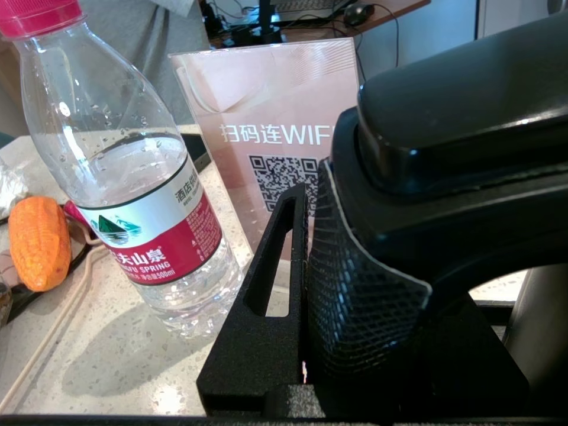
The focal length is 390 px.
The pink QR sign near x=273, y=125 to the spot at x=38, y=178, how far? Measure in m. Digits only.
0.444
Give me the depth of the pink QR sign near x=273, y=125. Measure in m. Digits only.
0.210
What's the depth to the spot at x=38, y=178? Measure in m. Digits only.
0.524
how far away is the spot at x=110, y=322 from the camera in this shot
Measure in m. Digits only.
0.291
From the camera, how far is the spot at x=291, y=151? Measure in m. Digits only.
0.218
